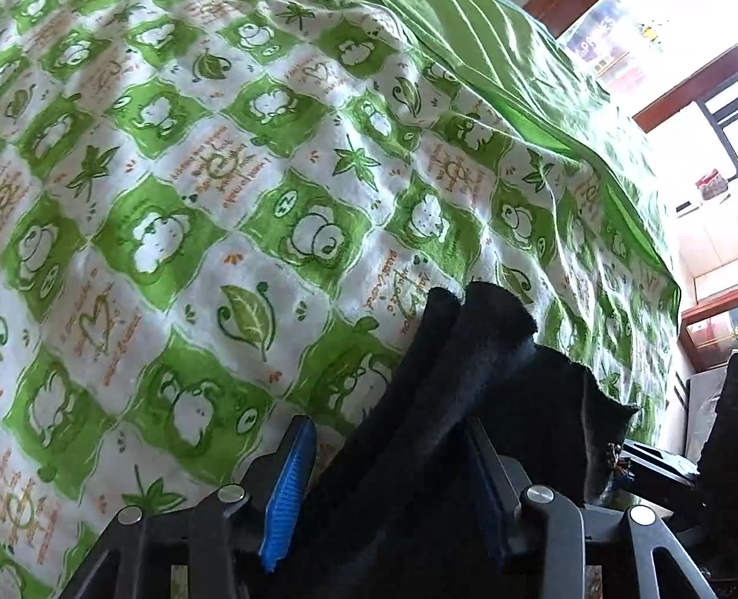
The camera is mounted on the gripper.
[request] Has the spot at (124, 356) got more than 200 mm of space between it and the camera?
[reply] nope
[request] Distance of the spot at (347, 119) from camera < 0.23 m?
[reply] yep
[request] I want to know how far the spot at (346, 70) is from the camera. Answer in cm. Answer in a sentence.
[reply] The camera is separated from the spot at (346, 70) by 18.0 cm.
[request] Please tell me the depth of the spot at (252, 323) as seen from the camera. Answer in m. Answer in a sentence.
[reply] From where the picture was taken, the spot at (252, 323) is about 0.121 m away.
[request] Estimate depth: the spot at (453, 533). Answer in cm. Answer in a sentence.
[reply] The distance from the camera to the spot at (453, 533) is 10.4 cm.
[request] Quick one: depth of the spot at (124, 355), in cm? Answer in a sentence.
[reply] The camera is separated from the spot at (124, 355) by 10.4 cm.
